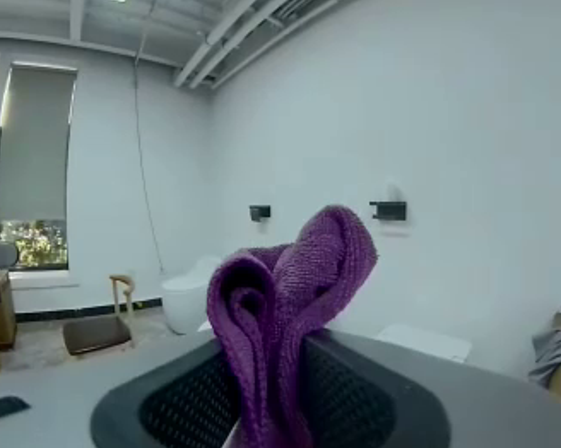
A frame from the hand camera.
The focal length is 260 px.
measured distance the point at (64, 84) to the point at (228, 175) (meters) = 2.07
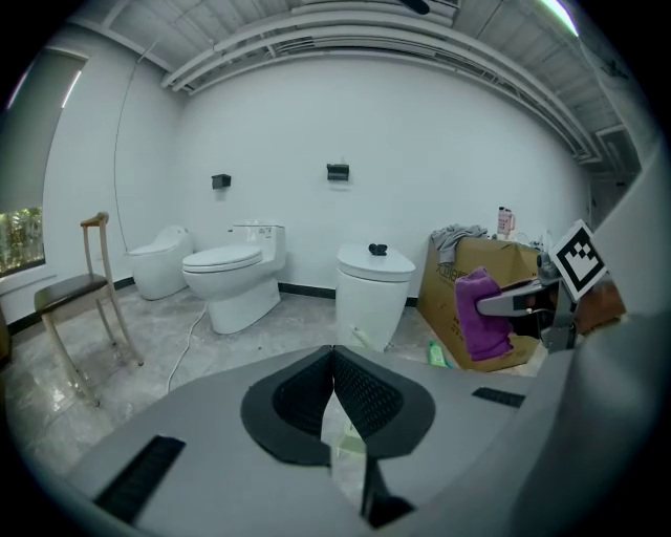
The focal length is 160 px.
measured distance the point at (201, 278) to the point at (263, 310) (meters) = 0.54
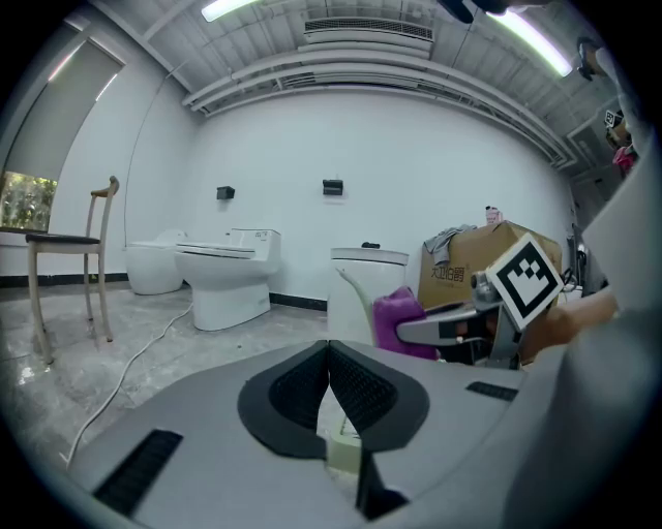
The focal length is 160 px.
measured distance the point at (324, 291) to the point at (205, 270) (meters) = 0.91
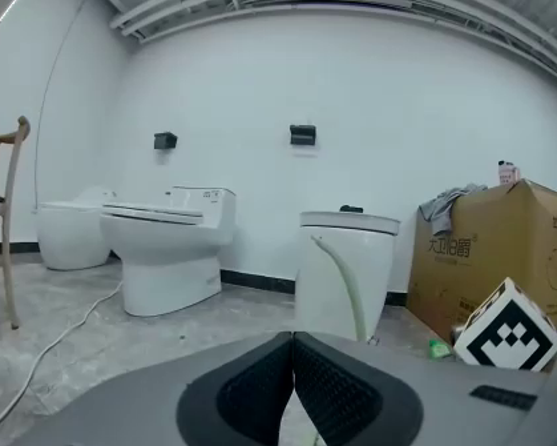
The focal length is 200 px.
measured distance the point at (243, 233) to the point at (174, 356) (meters) = 0.94
